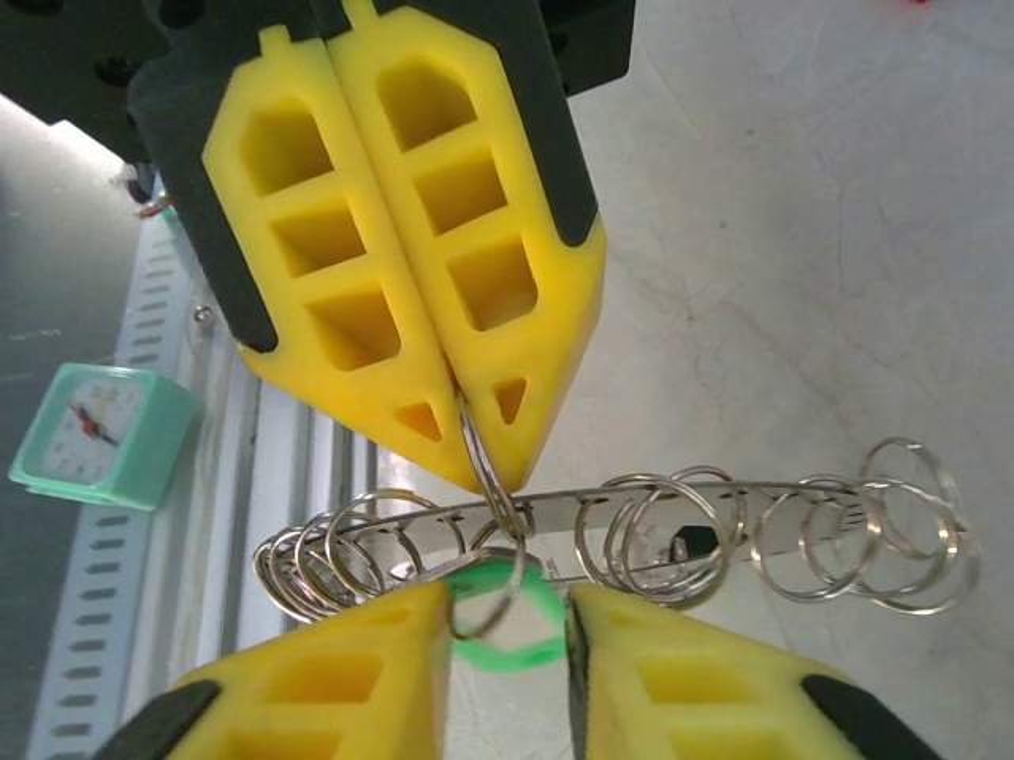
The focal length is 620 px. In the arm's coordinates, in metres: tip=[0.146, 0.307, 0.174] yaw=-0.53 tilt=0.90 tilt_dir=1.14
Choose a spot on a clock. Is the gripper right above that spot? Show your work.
Clock: at (106, 431)
Going straight down, the gripper lands at: (564, 651)
Offset right in the image ≈ -0.203 m
Offset up in the image ≈ 0.093 m
Image right, in the arm's axes = (cos(yaw), sin(yaw)) = (cos(-0.53), sin(-0.53)) = (0.863, -0.506)
Image up, in the arm's axes = (-sin(yaw), cos(yaw)) = (0.506, 0.863)
Move = offset right × image right + offset up × image up = -0.203 × (0.863, -0.506) + 0.093 × (0.506, 0.863) = (-0.128, 0.183) m
Goal = tip + move = (0.146, 0.307) + (-0.128, 0.183) = (0.018, 0.490) m
Length of the move = √((-0.128)² + 0.183²) = 0.223 m
Lined up (within 0.02 m)? 0.223 ≥ 0.02, so no
